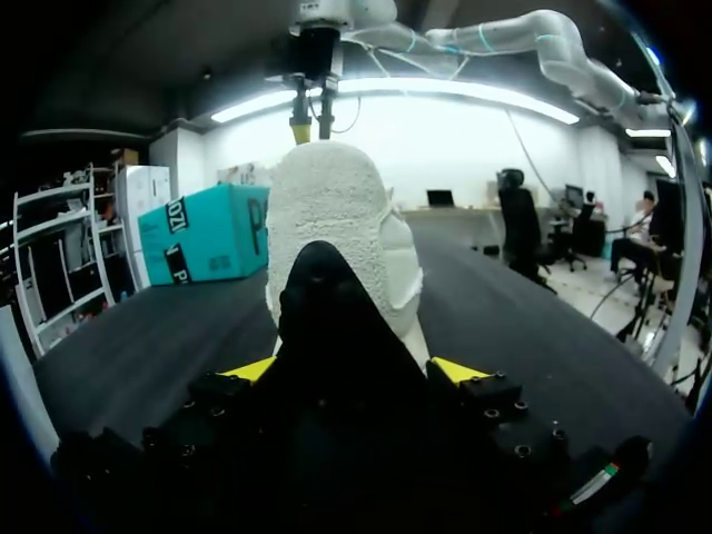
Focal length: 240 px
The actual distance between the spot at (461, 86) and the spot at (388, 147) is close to 142cm.
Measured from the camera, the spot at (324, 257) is 9cm away.
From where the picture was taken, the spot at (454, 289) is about 23cm away.
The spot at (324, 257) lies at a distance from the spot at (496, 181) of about 368cm.
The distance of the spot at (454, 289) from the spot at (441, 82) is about 329cm.
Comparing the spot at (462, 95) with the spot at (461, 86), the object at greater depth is the spot at (462, 95).
